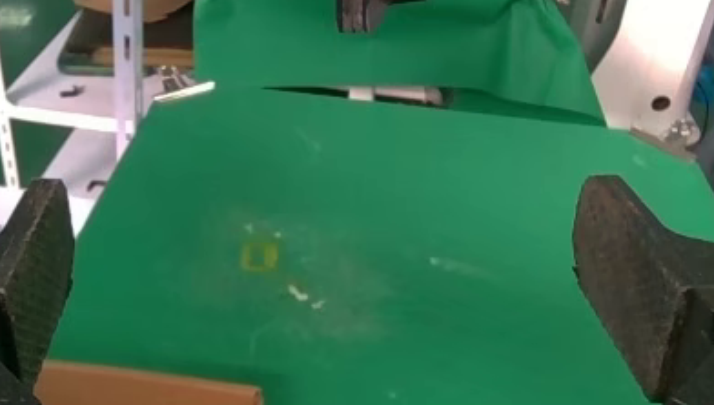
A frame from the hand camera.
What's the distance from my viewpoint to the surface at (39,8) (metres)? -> 2.706 m
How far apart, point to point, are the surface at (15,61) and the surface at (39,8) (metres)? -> 0.405 m
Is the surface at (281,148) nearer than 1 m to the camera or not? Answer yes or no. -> Yes
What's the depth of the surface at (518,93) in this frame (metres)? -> 1.365 m
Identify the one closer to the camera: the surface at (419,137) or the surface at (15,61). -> The surface at (419,137)
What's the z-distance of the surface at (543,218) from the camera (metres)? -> 0.776 m
